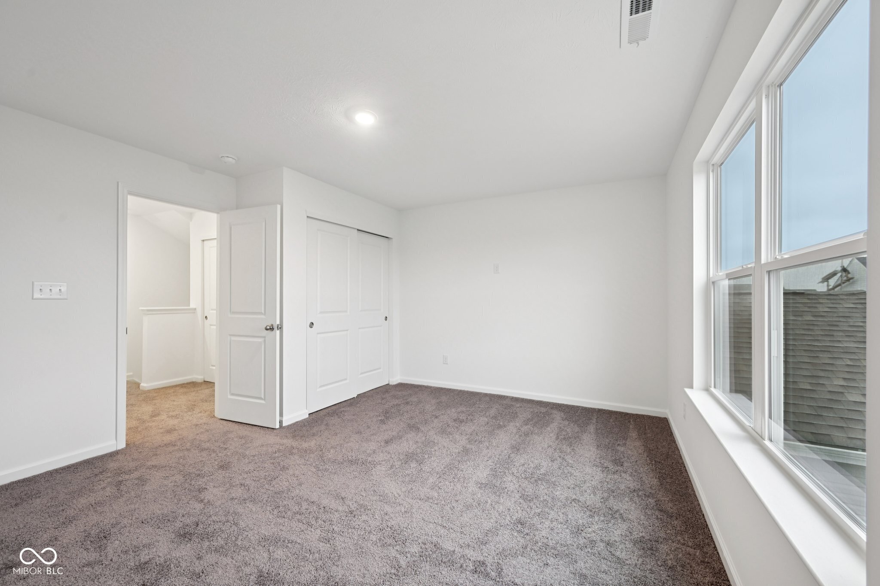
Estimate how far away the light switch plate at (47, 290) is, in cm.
238.4
